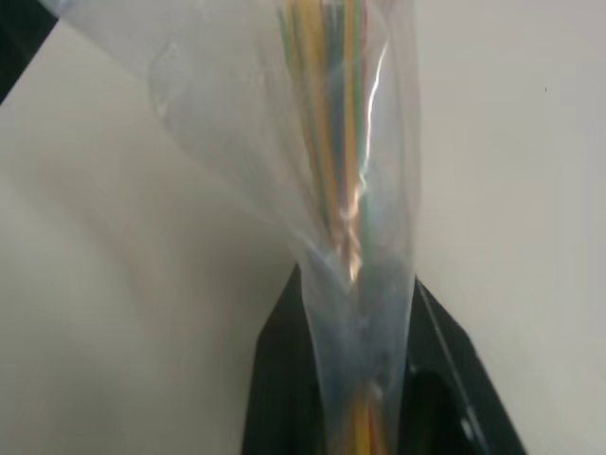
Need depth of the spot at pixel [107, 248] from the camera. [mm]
Estimated at 119 millimeters.
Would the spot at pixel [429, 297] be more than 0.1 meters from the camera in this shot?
No.
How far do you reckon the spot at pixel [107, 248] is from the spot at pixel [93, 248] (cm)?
Roughly 0.6 centimeters.
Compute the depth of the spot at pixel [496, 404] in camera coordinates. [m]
Somewhere near 0.060 meters.
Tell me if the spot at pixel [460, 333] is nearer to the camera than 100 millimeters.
Yes.
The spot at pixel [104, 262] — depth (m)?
Maybe 0.118 meters.
